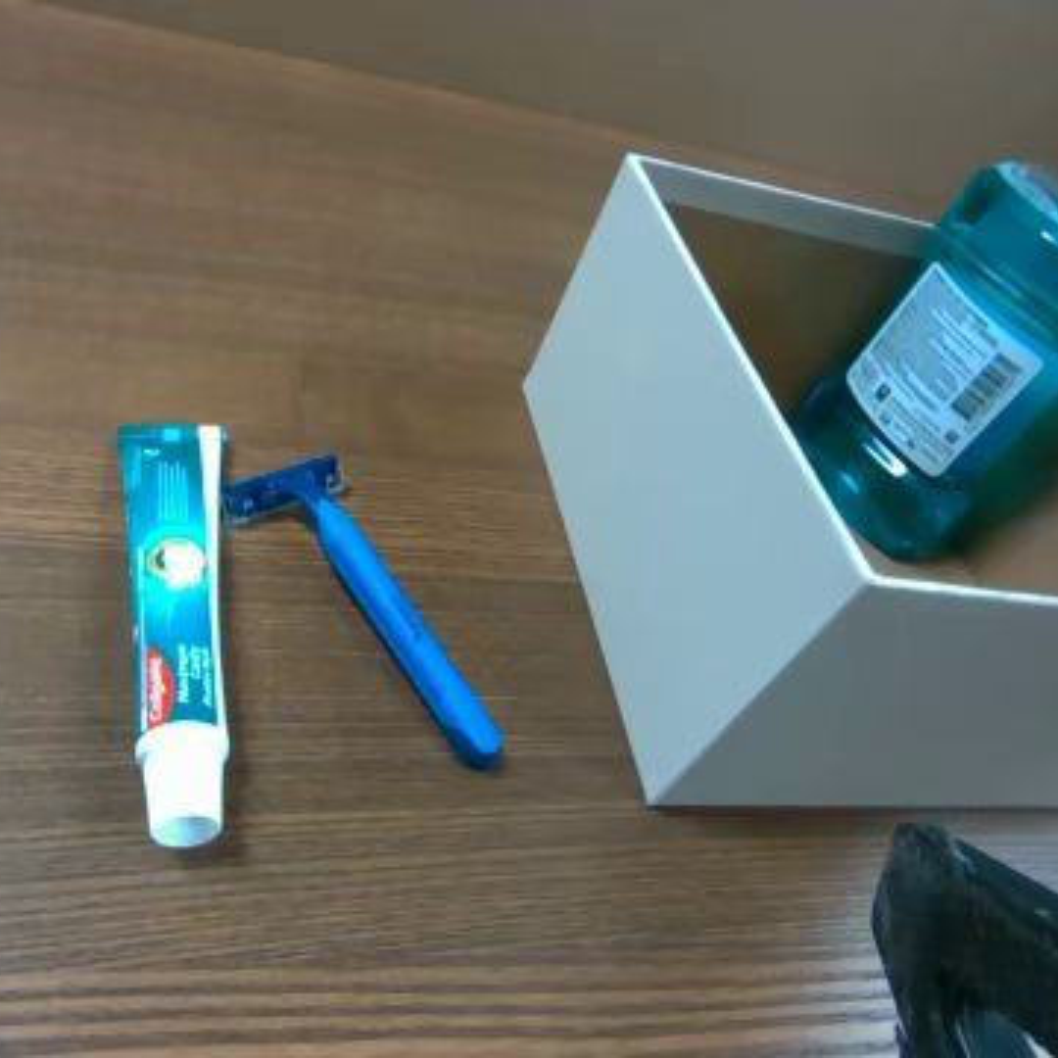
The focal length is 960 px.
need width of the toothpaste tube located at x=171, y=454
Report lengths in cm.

2.0 centimetres

